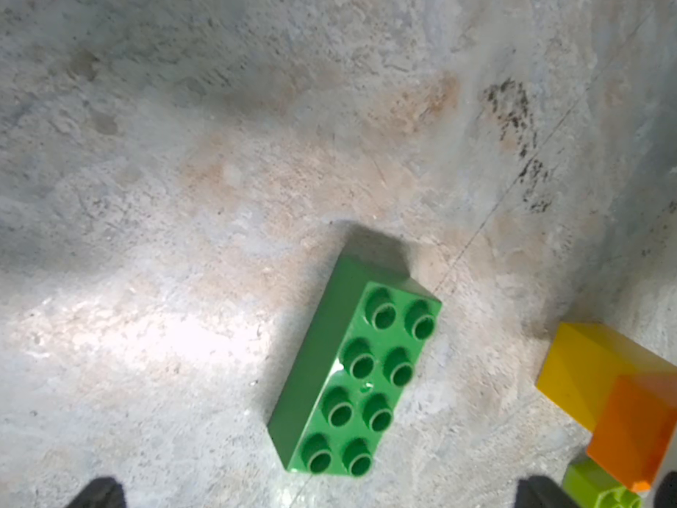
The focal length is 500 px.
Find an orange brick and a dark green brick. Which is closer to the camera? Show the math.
Orange brick: at (653, 399), depth ≈ 17.0 cm
Dark green brick: at (374, 320), depth ≈ 14.6 cm
Comparison: 14.6 < 17.0
Closer to the camera: dark green brick
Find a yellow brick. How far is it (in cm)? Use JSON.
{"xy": [589, 353], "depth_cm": 20.4}
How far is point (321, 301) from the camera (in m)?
0.16
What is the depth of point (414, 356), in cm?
16.2
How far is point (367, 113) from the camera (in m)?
0.15
